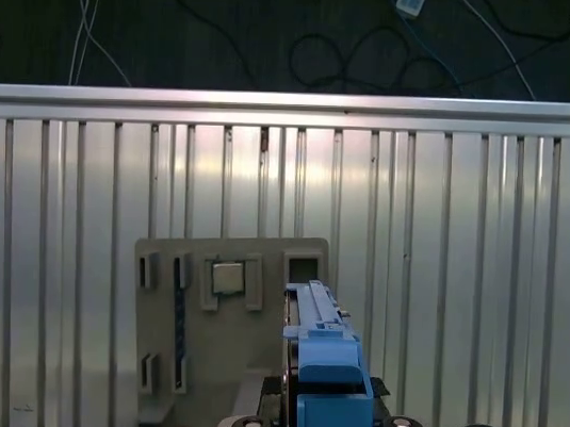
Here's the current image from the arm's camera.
> I need to know if the surface at [214, 18] is closer than 90 cm to the camera. Return a boolean.
false
> How distant is the surface at [417, 414] from the disk at [326, 381] (centimeters)?
39.7 cm
> Less than 60 cm between the lens and the surface at [127, 42]? Return a boolean.
false
> Judging from the image, how far is the surface at [214, 18] from the surface at [194, 145] (centimeters)?
101.2 cm
> Estimate the distance between the camera and the disk at [326, 381]. Use centimeters.
11.9 cm
> The surface at [365, 220]: more than 100 cm from the lens or not? Return a boolean.
false
> Under 60 cm from the camera, the surface at [118, 209]? Return a boolean.
true
> What is the depth value of the surface at [248, 283] (centimeters)?
44.3 cm
